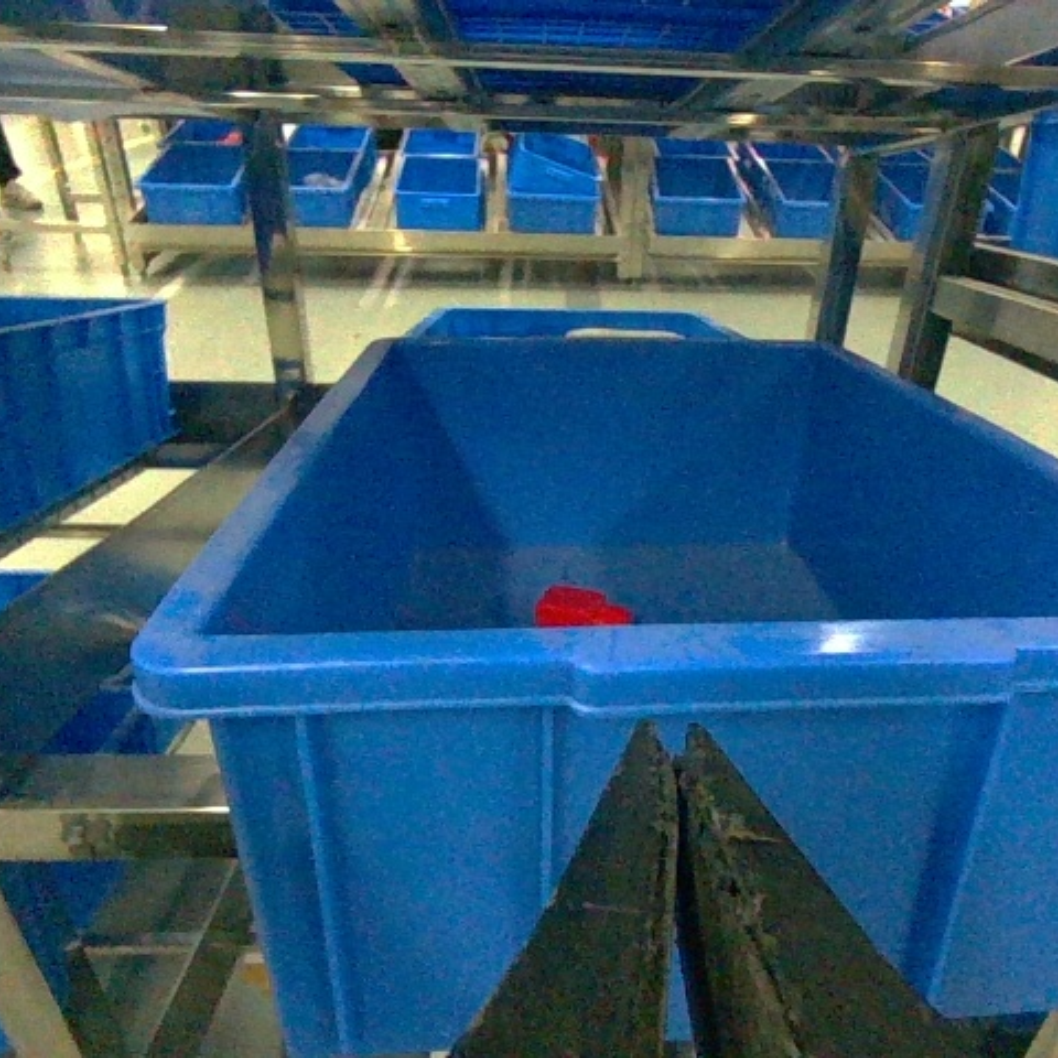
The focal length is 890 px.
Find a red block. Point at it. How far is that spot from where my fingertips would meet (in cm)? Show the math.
Where the fingertips would meet: at (665, 748), depth ≈ 10.1 cm
Red block: at (578, 605), depth ≈ 56.6 cm
Ahead = object depth - fingertip depth = 56.6 - 10.1 = 46.5 cm
Right of the fingertips ≈ -1.4 cm
Down from the fingertips ≈ 1.3 cm
Straight-line distance = sqrt(ahead^2 + right^2 + down^2) = sqrt(46.5^2 + (-1.4)^2 + 1.3^2) = 46.5 cm
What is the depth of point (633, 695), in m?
0.229
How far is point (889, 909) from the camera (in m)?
0.293
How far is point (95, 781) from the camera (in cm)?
44.9
